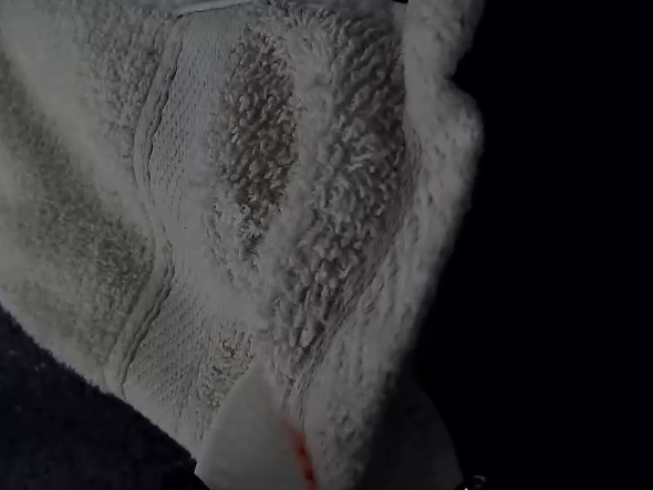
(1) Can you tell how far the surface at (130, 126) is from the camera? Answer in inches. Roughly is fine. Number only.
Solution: 5
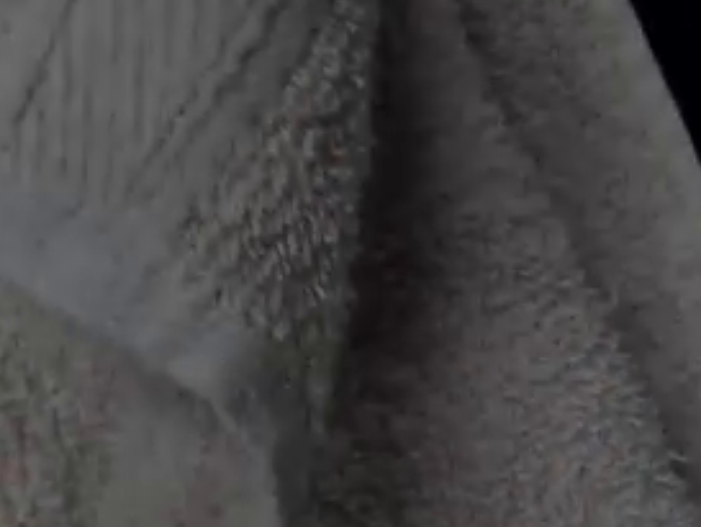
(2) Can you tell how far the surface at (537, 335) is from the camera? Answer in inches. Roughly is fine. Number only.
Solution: 6
